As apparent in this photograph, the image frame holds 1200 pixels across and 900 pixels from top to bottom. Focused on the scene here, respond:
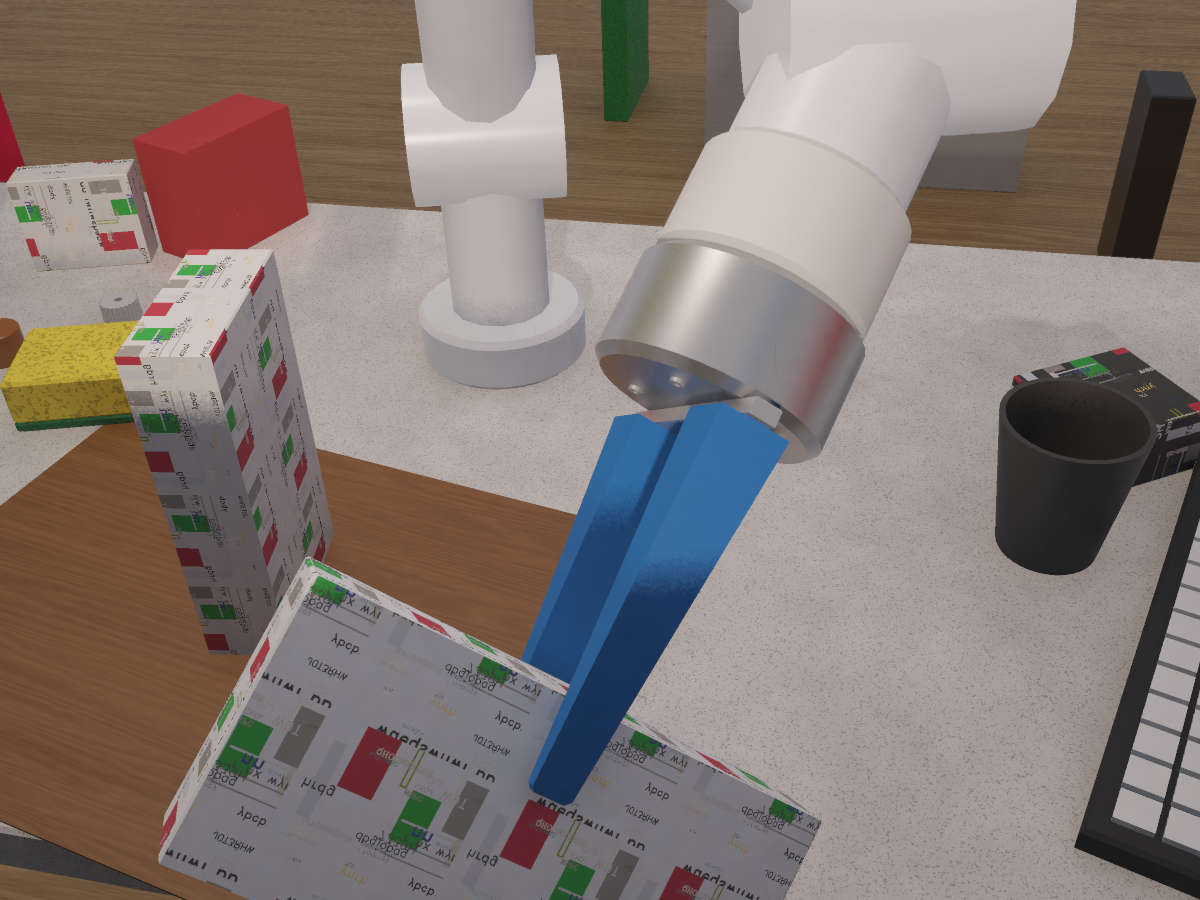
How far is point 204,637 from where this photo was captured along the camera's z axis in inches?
22.40

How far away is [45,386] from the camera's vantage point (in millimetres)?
713

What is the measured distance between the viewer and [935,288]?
2.757 feet

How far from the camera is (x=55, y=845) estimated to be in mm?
499

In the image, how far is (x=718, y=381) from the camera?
0.340m

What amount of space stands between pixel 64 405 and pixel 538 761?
0.508 meters

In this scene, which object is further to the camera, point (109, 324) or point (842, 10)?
point (109, 324)

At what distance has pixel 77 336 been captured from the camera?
0.752m

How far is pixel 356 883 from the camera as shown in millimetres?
323

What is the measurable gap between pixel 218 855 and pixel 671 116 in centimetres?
347.4

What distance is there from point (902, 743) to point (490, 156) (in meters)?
0.381

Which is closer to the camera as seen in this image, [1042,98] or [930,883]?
[1042,98]

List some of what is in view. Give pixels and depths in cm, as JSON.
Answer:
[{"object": "cup", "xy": [1059, 491], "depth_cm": 56.6}]

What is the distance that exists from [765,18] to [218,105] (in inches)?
24.95

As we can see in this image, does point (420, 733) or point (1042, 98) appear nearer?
point (420, 733)

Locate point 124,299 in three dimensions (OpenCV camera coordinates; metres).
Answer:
(-0.330, -0.105, 0.832)

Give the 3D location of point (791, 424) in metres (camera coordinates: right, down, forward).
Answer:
(0.056, -0.007, 0.348)

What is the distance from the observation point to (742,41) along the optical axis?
1.421 ft
